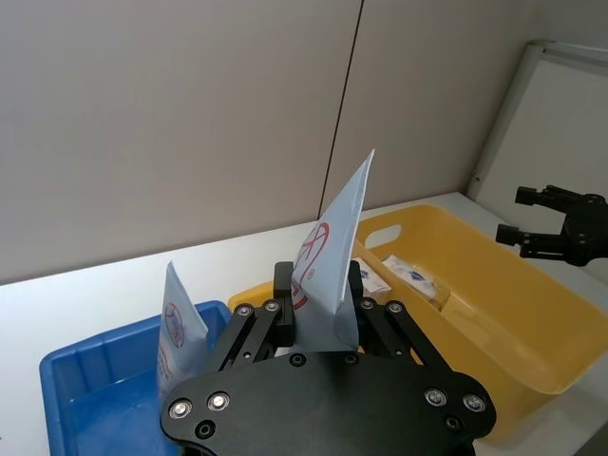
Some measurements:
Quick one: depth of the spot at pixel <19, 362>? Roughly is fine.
about 41cm

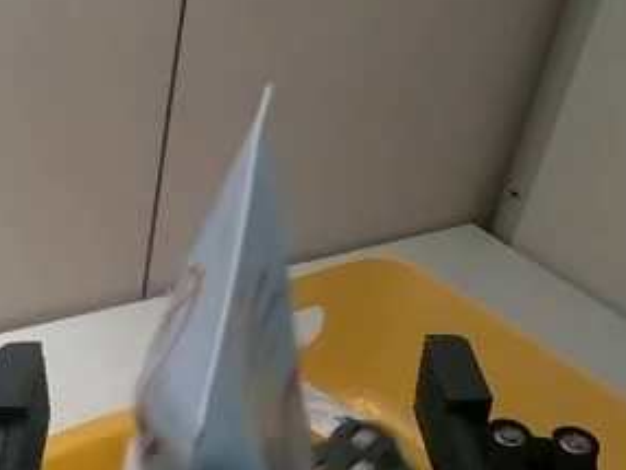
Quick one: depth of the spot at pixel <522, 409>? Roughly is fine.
about 58cm

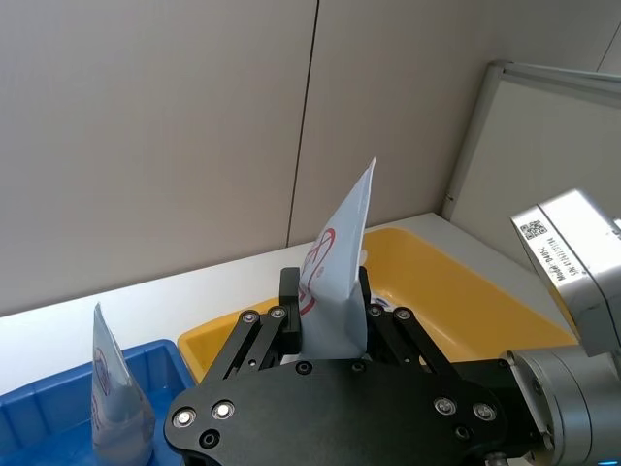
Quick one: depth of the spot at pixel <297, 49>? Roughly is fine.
about 55cm

